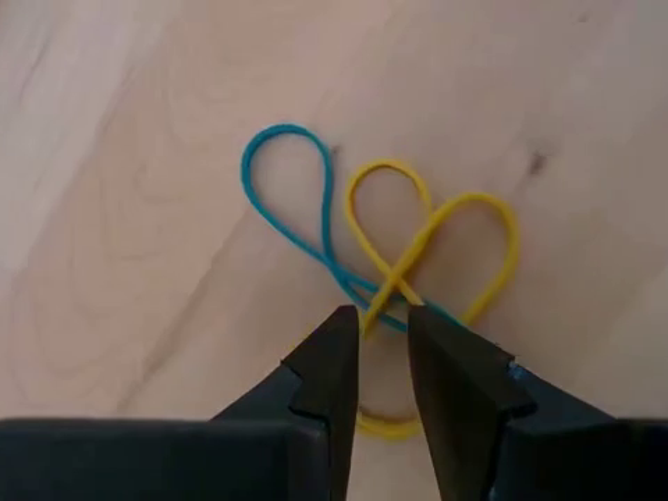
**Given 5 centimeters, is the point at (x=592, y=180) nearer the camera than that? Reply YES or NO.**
NO

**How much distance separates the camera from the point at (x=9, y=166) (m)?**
0.133 meters

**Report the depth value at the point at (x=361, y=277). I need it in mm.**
118 millimeters

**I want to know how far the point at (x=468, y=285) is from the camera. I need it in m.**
0.115 meters

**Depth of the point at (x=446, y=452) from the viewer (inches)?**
3.3 inches

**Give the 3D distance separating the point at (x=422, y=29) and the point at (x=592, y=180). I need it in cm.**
5.6 centimeters

